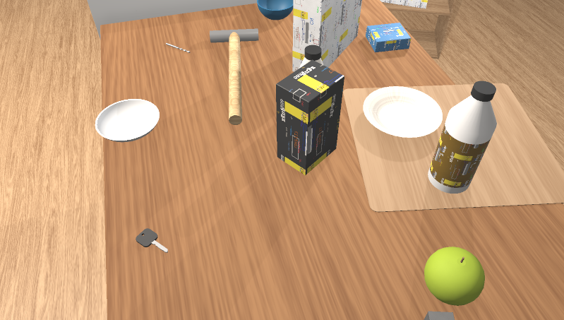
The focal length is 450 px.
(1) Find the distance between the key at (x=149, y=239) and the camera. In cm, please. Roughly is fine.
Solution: I'd say 67 centimetres.
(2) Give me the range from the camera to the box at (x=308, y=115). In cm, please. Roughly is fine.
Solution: Depth: 66 centimetres.
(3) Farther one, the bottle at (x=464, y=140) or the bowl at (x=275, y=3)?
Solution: The bowl is further away.
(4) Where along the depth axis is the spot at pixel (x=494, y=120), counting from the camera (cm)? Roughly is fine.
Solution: Looks like 64 centimetres.
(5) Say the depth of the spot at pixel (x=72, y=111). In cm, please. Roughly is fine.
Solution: Estimated at 186 centimetres.
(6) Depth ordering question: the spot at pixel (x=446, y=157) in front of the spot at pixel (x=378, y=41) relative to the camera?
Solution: yes
